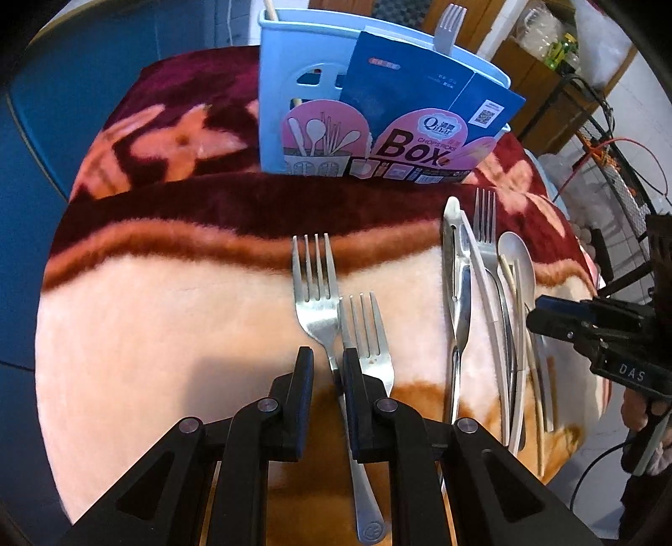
Quick one: depth of point [286, 165]? A rough figure will do. Tell me briefly. Point [286, 165] has a depth from the camera of 158 millimetres.
depth of point [388, 319]
A rough figure will do. Tell me briefly. The range from the camera to point [388, 319] is 139 millimetres.
How much farther from the viewer is point [268, 195] than point [161, 332]? A rough figure will do. Tell me briefly. Subtracting the depth of point [161, 332] from that of point [268, 195] gives 40 millimetres.
How far is point [348, 111] from where the picture was taken? A rough figure will do. Tell me briefly. The distance between the lens and point [348, 111] is 116 millimetres.
How far back from the lens is point [117, 346]? A rough figure will do. Tell me briefly. The camera is separated from point [117, 346] by 104 millimetres.
